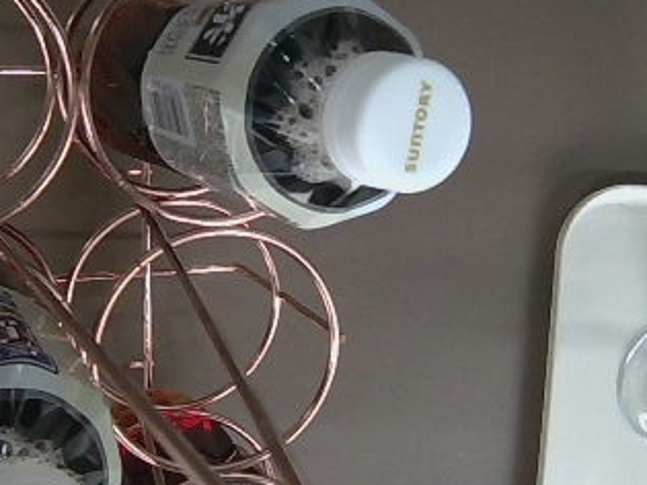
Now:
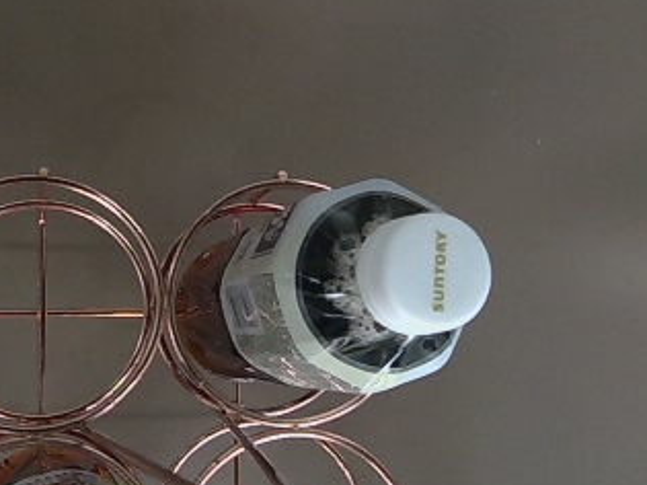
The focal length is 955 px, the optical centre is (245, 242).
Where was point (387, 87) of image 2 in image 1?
out of view
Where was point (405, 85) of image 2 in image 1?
out of view
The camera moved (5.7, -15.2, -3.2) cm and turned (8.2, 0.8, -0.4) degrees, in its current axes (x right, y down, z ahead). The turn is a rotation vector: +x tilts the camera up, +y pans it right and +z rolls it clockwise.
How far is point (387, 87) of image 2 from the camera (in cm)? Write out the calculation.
Match in image 1: out of view, so can't triangulate
Depth ≈ 51.7 cm
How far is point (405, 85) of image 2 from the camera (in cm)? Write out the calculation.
Match in image 1: out of view, so can't triangulate
Depth ≈ 51.9 cm
